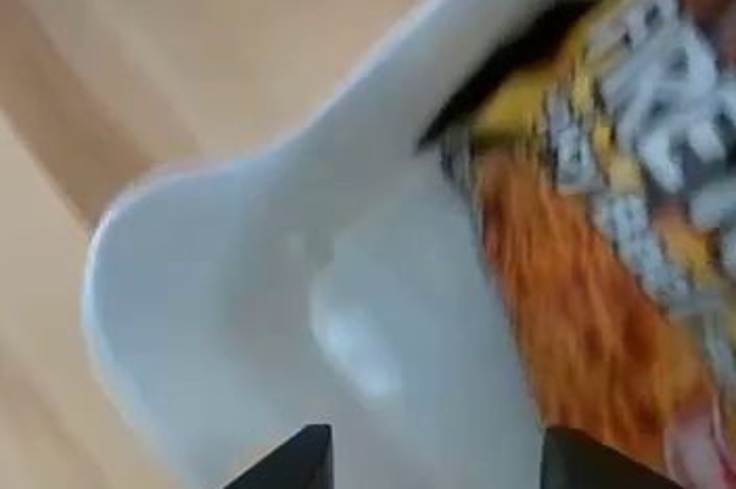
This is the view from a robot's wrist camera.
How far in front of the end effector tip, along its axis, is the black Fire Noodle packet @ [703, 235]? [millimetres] 11 millimetres from the fingertips.
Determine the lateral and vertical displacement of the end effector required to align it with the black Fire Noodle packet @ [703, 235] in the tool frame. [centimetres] It's 4.1 centimetres right and 3.4 centimetres up.
